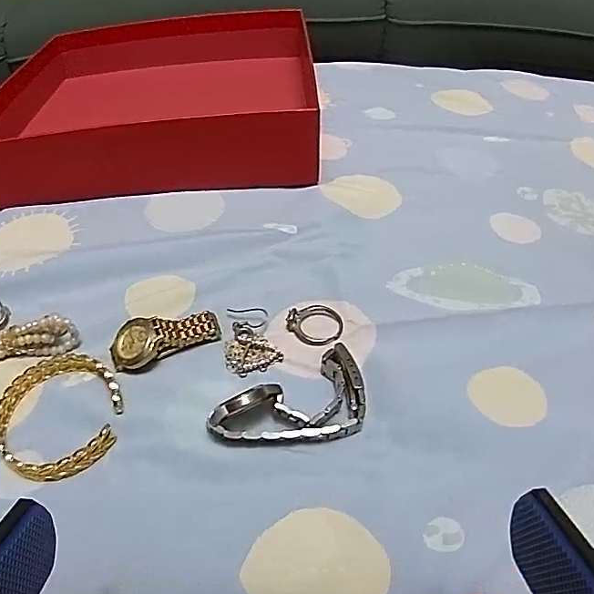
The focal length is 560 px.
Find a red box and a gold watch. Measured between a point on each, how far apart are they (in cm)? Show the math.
Red box: at (87, 143), depth: about 29.9 cm
Gold watch: at (143, 340), depth: about 23.2 cm
Gap across the image: about 12.5 cm
Depth gap = 29.9 - 23.2 = 6.7 cm
Total distance = sqrt(gap across the image^2 + depth gap^2) = sqrt(12.5^2 + 6.7^2) = 14.2 cm
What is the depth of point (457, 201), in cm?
31.0
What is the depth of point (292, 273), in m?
0.272
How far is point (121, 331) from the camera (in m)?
0.240
